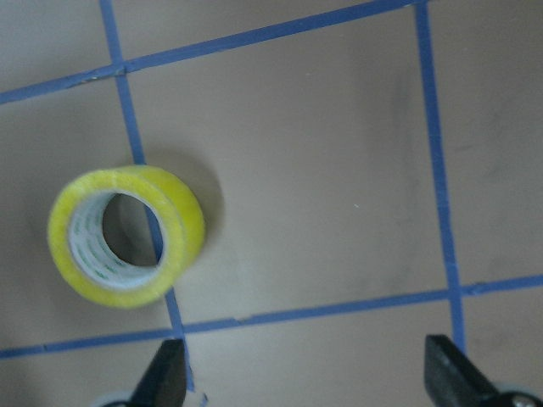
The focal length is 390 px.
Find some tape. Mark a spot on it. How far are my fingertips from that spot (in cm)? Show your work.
Where the fingertips would meet: at (302, 346), depth ≈ 16.0 cm
Tape: at (110, 281), depth ≈ 31.6 cm
Ahead = object depth - fingertip depth = 31.6 - 16.0 = 15.6 cm
Right of the fingertips ≈ -14.2 cm
Down from the fingertips ≈ 0.4 cm
Distance = √(ahead² + right² + down²) = √(15.6² + (-14.2)² + 0.4²) = 21.1 cm
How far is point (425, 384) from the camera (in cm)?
14.6
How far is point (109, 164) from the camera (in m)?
0.340
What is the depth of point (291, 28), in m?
0.304
